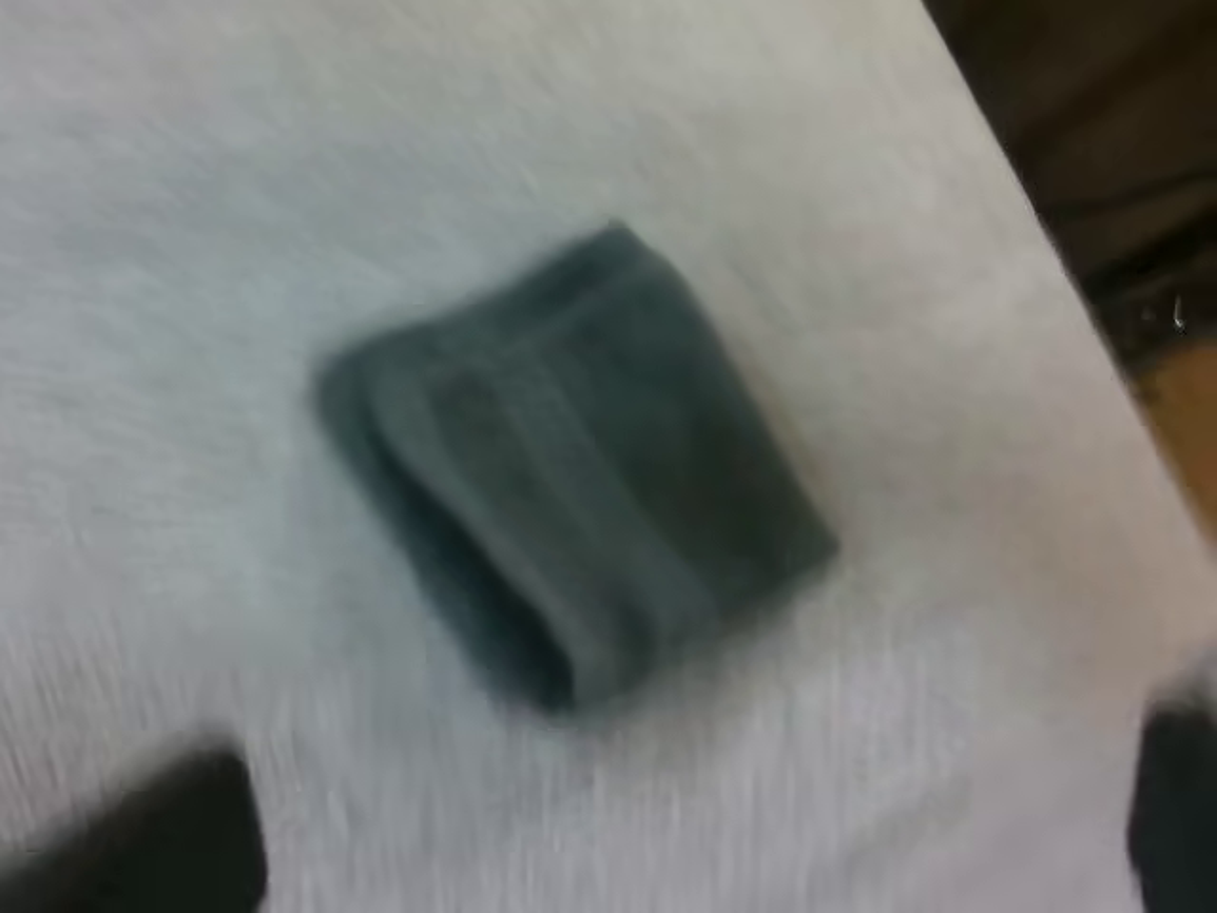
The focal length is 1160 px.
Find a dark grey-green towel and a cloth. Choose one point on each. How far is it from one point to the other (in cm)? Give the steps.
Dark grey-green towel: pixel (573, 423), depth ~ 40.1 cm
Cloth: pixel (251, 185), depth ~ 36.7 cm
Offset across the image ~ 12.3 cm
Depth offset = 40.1 - 36.7 = 3.4 cm
Straight-line distance = sqrt(offset across the image**2 + depth offset**2) = sqrt(12.3**2 + 3.4**2) = 12.8 cm
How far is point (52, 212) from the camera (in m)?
0.329
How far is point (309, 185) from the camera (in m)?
0.379
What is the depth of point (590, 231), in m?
0.439
